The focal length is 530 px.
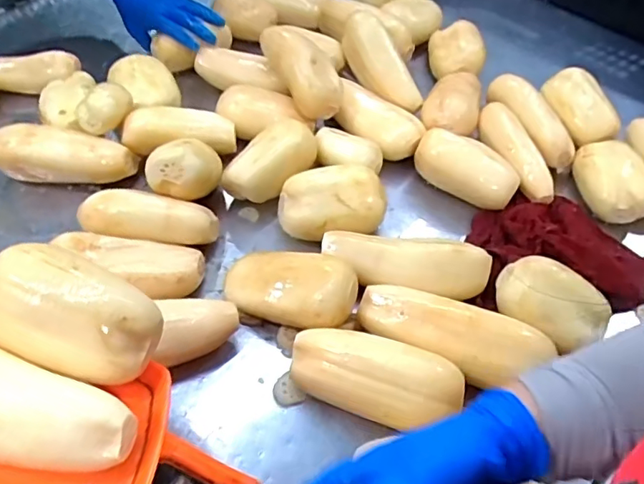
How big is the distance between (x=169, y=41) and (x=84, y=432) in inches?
23.46

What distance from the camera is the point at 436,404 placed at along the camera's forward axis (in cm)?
46.7

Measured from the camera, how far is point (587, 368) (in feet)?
1.16

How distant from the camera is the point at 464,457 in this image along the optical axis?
0.33 m

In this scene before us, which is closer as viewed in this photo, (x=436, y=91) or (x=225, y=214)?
(x=225, y=214)

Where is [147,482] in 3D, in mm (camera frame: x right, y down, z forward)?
(-124, 170, 377)

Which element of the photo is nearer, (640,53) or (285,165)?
(285,165)

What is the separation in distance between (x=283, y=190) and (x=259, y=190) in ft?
0.09

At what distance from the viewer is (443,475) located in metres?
0.32

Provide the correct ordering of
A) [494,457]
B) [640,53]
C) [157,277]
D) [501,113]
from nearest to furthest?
1. [494,457]
2. [157,277]
3. [501,113]
4. [640,53]

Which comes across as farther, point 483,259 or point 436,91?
point 436,91

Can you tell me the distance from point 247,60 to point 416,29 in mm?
306

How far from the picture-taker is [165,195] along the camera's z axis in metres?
0.61

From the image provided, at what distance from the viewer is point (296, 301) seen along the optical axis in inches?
20.75

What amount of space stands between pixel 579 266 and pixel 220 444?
0.43 meters

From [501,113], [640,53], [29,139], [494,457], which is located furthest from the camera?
[640,53]

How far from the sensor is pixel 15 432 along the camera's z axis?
0.33 metres

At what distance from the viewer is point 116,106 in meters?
0.64

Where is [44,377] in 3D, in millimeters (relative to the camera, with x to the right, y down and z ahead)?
(-186, 91, 355)

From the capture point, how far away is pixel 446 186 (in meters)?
0.68

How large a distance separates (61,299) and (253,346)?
0.769 feet

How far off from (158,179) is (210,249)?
100 mm

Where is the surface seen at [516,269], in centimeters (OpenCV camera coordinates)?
(20.5, 2.9, 55.9)
